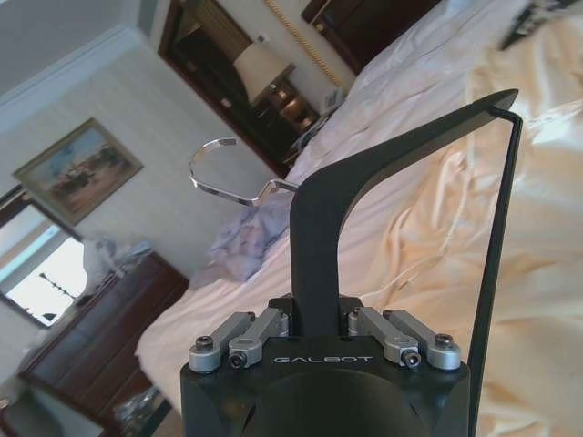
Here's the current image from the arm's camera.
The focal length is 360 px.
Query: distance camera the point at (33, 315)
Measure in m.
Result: 2.733 meters.
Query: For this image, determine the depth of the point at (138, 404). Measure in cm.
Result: 254.6 centimeters.
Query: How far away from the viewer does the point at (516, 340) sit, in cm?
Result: 28.3 centimeters.
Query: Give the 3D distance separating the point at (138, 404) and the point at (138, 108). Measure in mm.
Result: 2583 millimeters.
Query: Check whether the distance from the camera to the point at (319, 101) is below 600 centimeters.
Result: Yes.
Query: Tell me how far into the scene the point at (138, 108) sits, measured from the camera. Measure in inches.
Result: 135.0 inches.
